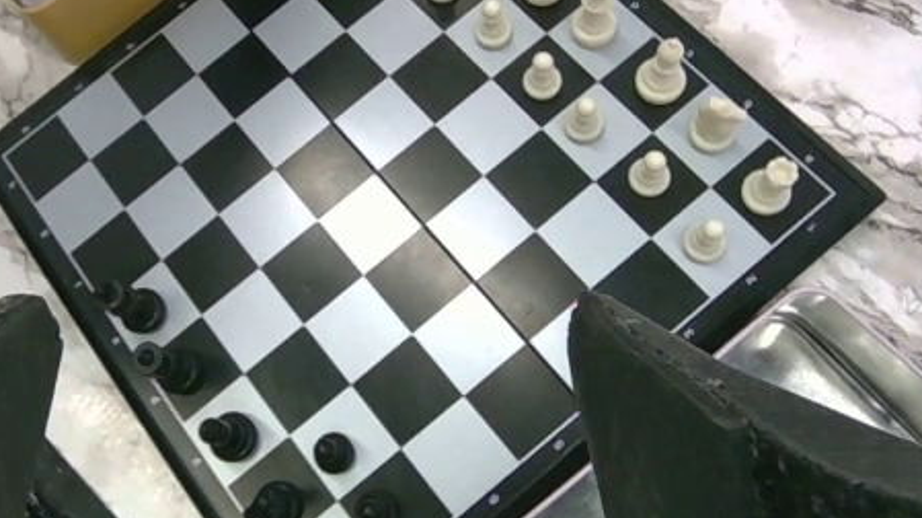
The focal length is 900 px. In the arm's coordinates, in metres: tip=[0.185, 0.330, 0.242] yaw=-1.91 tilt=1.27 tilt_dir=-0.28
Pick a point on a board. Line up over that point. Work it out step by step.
Board: at (294, 165)
Where the gripper would land: (431, 456)
Offset right in the image ≈ -0.053 m
Offset up in the image ≈ 0.123 m
Image right, in the arm's axes = (cos(yaw), sin(yaw)) = (cos(-1.91), sin(-1.91)) = (-0.333, -0.943)
Image up, in the arm's axes = (-sin(yaw), cos(yaw)) = (0.943, -0.333)
Move = offset right * image right + offset up * image up = -0.053 * (-0.333, -0.943) + 0.123 * (0.943, -0.333) = (0.134, 0.009) m
New position = tip + move = (0.185, 0.330) + (0.134, 0.009) = (0.319, 0.339) m
Distance to move = sqrt(0.134^2 + 0.009^2) = 0.134 m
Already lined up (within 0.02 m)? 0.134 >= 0.02, so no
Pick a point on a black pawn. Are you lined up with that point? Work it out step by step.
Black pawn: at (169, 366)
Where the gripper would land: (431, 456)
Offset right in the image ≈ -0.102 m
Offset up in the image ≈ 0.036 m
Image right, in the arm's axes = (cos(yaw), sin(yaw)) = (cos(-1.91), sin(-1.91)) = (-0.333, -0.943)
Image up, in the arm's axes = (-sin(yaw), cos(yaw)) = (0.943, -0.333)
Move = offset right * image right + offset up * image up = -0.102 * (-0.333, -0.943) + 0.036 * (0.943, -0.333) = (0.068, 0.084) m
New position = tip + move = (0.185, 0.330) + (0.068, 0.084) = (0.253, 0.414) m
Distance to move = sqrt(0.068^2 + 0.084^2) = 0.108 m
Lined up (within 0.02 m)? 0.108 >= 0.02, so no
